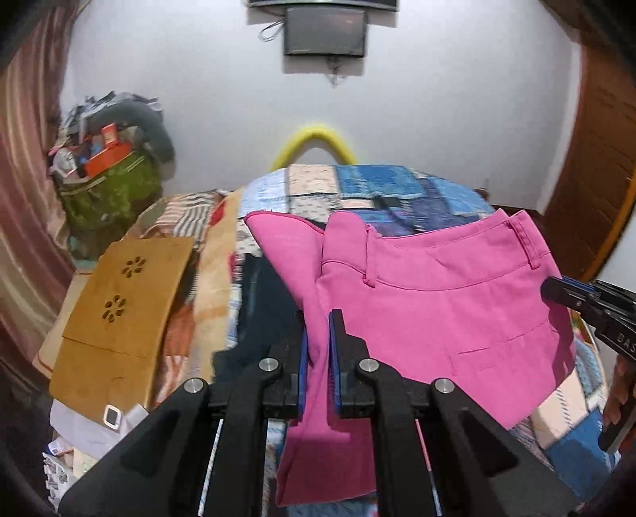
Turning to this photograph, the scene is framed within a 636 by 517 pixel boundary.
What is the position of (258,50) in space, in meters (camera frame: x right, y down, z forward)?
(-0.305, -1.036, 0.872)

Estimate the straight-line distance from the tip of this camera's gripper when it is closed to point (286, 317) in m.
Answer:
0.199

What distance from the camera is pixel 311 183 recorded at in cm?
61.5

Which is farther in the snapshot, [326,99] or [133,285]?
[326,99]

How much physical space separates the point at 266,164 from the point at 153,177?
2.317 ft

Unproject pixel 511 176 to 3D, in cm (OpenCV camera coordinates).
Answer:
(153.6, -63.9, 142.6)

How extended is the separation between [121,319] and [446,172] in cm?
178.8

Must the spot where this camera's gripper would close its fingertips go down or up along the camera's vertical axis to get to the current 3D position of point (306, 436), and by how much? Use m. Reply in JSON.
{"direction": "down", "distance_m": 0.039}

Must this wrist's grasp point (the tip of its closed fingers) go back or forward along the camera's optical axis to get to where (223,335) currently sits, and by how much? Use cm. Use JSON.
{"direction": "forward", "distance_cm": 23.7}

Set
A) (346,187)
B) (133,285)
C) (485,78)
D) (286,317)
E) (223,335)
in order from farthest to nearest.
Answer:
(485,78), (346,187), (133,285), (223,335), (286,317)

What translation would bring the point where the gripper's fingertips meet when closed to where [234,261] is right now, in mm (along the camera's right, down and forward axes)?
(-170, -26, 343)

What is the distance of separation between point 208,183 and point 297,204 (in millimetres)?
1062

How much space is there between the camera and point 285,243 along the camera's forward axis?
12.8cm

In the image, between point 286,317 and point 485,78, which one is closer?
point 286,317

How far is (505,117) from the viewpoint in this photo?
110.1 cm

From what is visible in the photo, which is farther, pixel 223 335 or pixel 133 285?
pixel 133 285

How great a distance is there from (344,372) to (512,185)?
7.262 feet

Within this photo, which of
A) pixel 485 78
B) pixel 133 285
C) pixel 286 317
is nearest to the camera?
pixel 286 317

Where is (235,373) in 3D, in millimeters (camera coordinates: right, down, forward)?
(-102, 144, 264)

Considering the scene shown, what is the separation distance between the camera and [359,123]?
1200mm

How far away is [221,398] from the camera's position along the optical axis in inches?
2.54

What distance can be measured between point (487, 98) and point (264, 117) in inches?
54.99

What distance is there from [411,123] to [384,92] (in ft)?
0.818

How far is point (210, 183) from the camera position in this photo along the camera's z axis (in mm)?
1365

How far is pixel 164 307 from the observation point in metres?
0.423

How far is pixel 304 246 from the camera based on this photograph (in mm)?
129

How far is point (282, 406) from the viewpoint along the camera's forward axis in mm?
65
